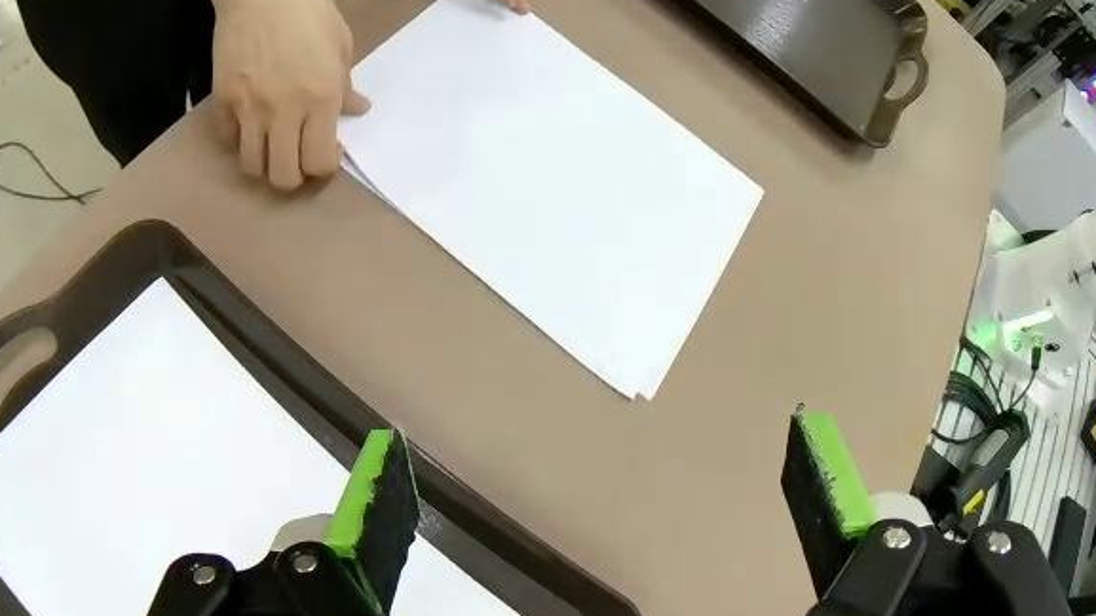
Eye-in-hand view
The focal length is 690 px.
**Roughly how long would you say the sheet at column 584, row 204 is?
1. 53.9 cm
2. 30.2 cm**
2

**Compute the depth of the sheet at column 584, row 204 in camera coordinates.
1. 32.1 cm
2. 21.2 cm
3. 48.7 cm**
3

